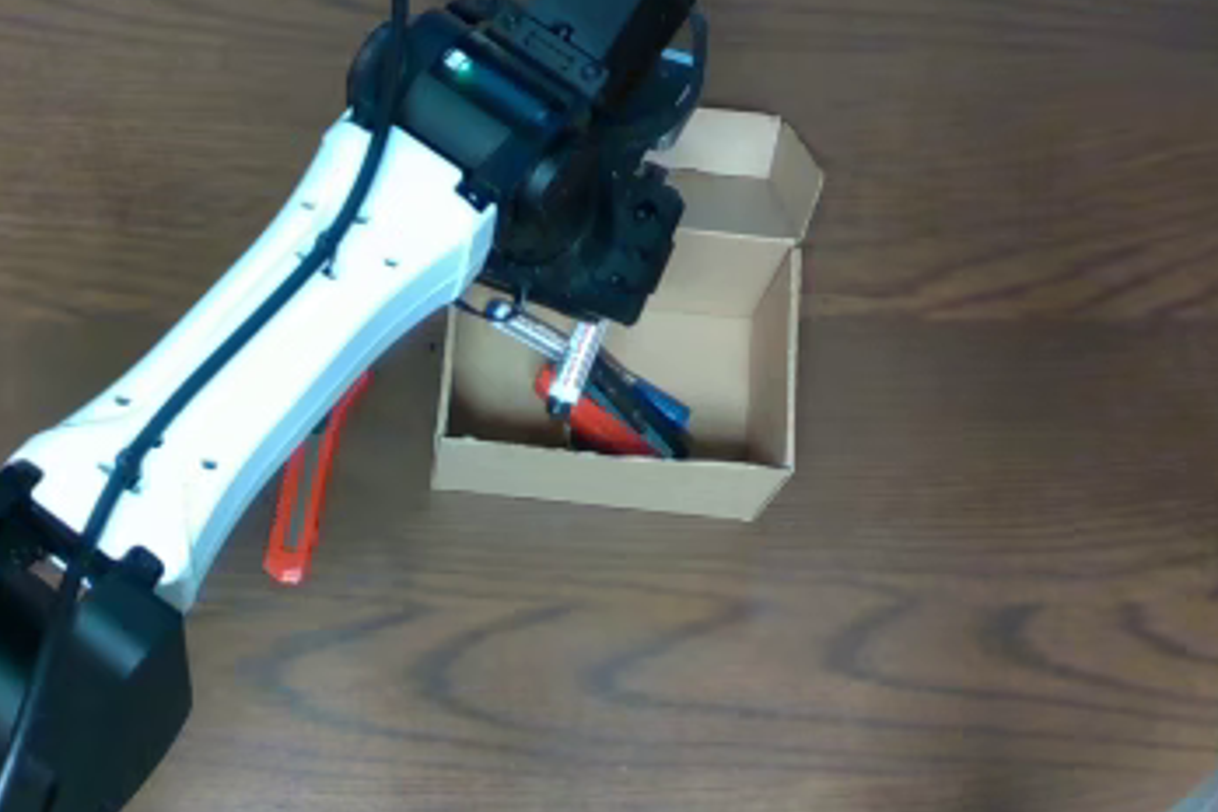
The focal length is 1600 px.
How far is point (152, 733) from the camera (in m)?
0.515
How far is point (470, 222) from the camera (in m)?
0.527
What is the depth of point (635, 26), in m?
0.615
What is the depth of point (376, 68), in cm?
54.5
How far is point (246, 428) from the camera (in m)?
0.488
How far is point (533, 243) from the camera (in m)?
0.655
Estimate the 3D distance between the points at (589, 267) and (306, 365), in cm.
24.0
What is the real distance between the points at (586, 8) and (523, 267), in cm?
12.9
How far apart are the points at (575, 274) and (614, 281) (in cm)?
1.7
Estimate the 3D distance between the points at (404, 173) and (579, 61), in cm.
10.9
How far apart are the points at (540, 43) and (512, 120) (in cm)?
7.4
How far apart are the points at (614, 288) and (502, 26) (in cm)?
14.6
